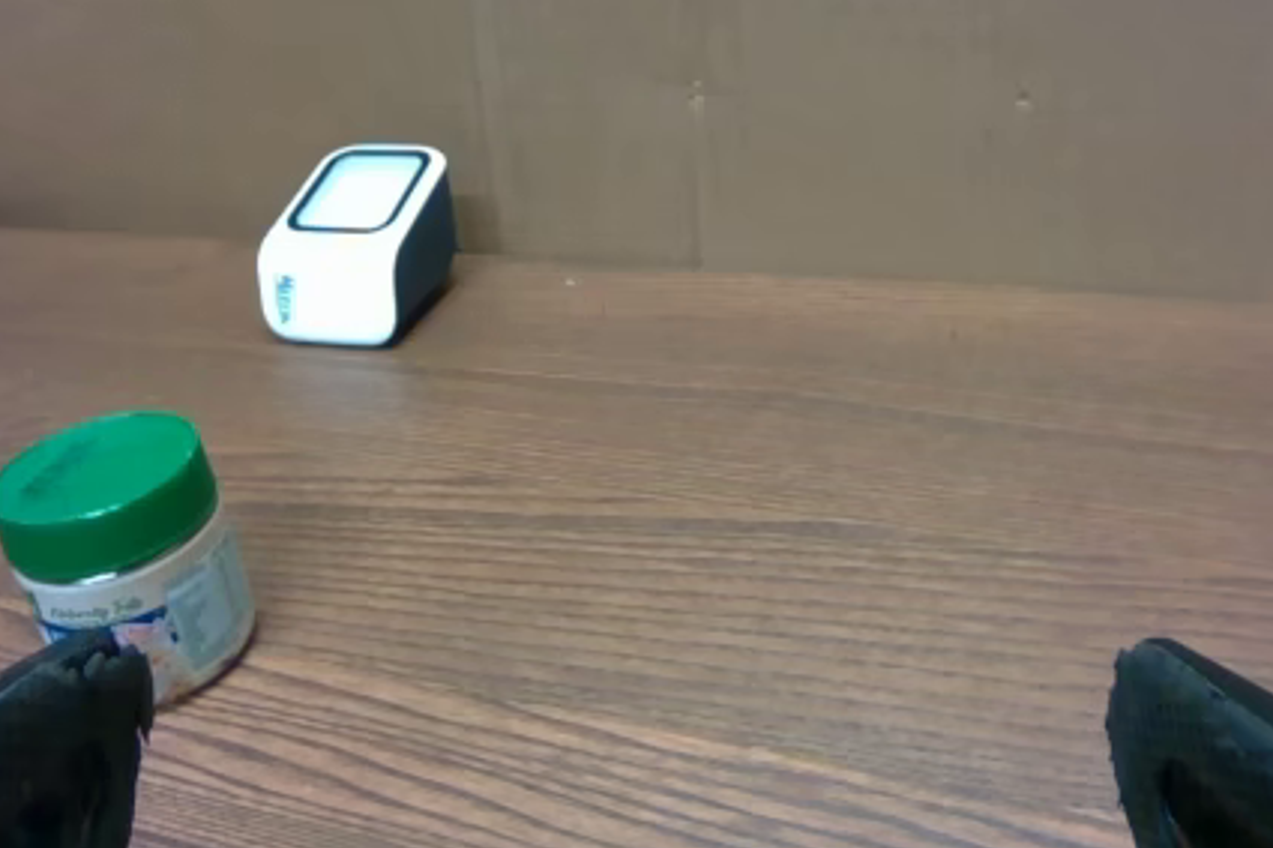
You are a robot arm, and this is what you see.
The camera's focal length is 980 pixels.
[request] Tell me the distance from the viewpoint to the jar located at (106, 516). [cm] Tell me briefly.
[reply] The z-distance from the camera to the jar located at (106, 516) is 29.8 centimetres.
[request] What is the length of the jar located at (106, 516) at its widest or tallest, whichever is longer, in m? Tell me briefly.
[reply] The longest side of the jar located at (106, 516) is approximately 0.100 metres.
